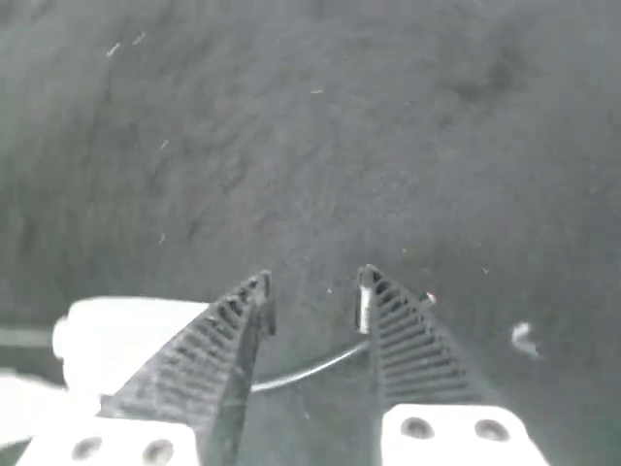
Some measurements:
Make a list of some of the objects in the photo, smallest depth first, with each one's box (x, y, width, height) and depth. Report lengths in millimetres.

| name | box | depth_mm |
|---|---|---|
| white plastic bottle | [52, 297, 157, 101] | 157 |
| white cable | [0, 327, 369, 66] | 166 |
| small white scrap | [511, 321, 30, 38] | 166 |

